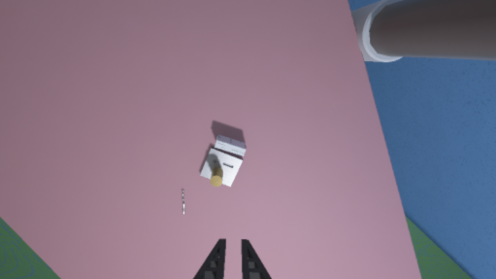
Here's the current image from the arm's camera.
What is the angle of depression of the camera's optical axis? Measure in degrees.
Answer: 72 deg
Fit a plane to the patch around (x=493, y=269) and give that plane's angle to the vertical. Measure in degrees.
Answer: 0 deg
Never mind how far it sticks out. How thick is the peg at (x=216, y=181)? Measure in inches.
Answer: 0.9 inches
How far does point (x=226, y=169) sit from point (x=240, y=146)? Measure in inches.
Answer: 2.4 inches
